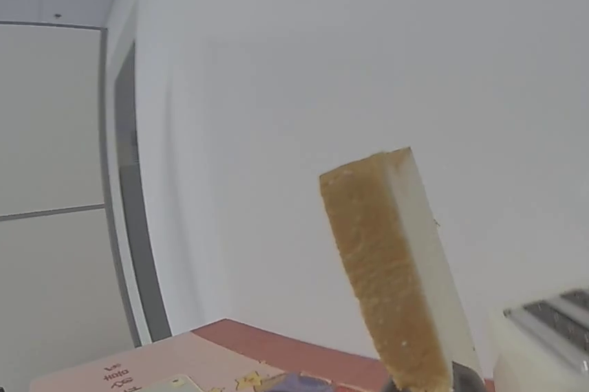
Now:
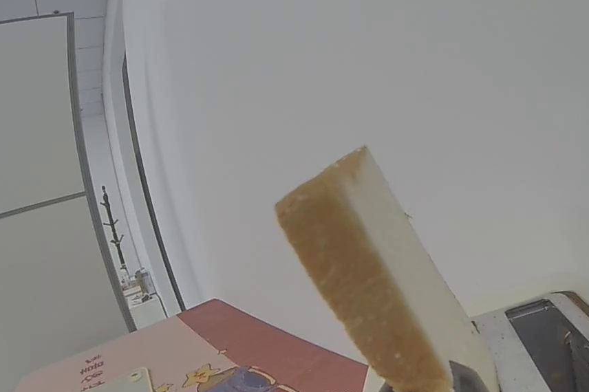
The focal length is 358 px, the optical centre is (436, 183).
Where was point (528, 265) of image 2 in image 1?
[556, 276]
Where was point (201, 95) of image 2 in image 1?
[253, 133]
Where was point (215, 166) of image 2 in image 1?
[261, 198]
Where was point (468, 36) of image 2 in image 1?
[529, 138]
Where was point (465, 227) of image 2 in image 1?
[515, 254]
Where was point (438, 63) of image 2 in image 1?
[506, 151]
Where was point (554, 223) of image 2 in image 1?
[574, 250]
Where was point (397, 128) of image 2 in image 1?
[470, 188]
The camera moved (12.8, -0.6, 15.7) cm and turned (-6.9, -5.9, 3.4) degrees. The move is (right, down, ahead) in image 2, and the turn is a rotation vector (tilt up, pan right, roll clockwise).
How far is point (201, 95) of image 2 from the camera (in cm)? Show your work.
Match in image 1: (253, 133)
Lens distortion: too large to triangulate
Depth by eye ≈ 64.7 cm
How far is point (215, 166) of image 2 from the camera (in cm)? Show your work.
Match in image 1: (261, 198)
Lens distortion: too large to triangulate
Depth by eye ≈ 66.2 cm
